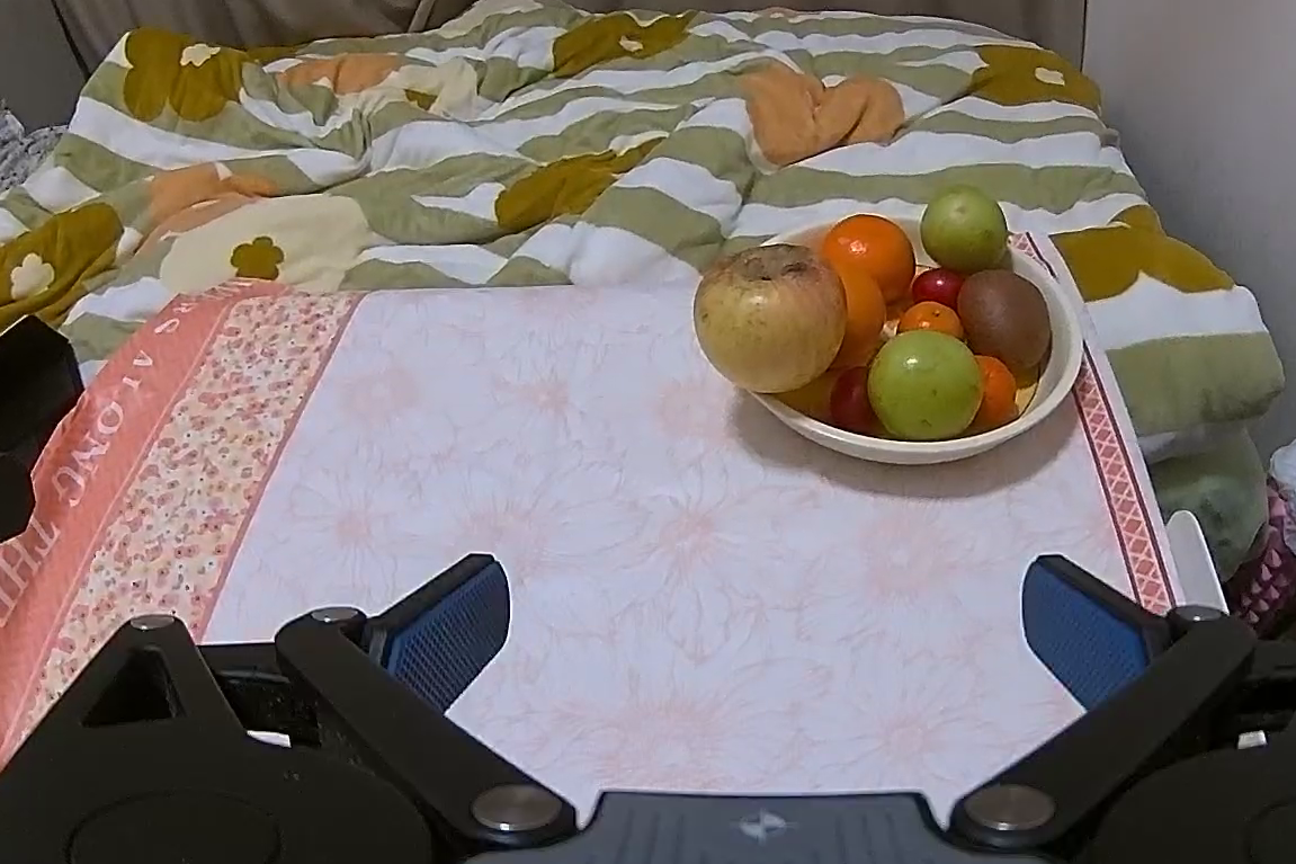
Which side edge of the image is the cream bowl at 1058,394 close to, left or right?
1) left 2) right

2

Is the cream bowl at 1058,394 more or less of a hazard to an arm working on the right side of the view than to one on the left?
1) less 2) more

2

